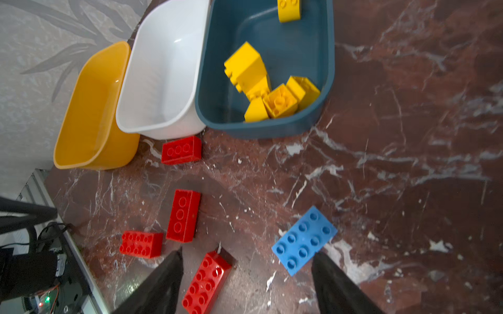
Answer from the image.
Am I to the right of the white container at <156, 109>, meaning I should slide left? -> Yes.
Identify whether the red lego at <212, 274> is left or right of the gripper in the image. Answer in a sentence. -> Aligning the TCP with the red lego at <212, 274> requires a shift to the left.
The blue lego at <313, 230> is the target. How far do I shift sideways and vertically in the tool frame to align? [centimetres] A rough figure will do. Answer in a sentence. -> The alignment correction needed for the blue lego at <313, 230> in the gripper's frame is 7 cm right and 6 cm down.
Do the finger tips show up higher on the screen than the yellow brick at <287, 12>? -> No.
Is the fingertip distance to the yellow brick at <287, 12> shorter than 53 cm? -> Yes.
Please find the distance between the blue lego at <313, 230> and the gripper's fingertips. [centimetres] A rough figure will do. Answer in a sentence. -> The blue lego at <313, 230> lies roughly 12 cm from the fingertips.
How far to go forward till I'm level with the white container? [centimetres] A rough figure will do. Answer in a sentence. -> Along where the gripper points, the separation between its tips and the white container is 30 cm.
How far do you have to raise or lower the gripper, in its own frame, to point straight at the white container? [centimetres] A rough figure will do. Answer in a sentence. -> In gripper coordinates, the vertical delta from the gripper's pointing axis to the white container is 1 cm up.
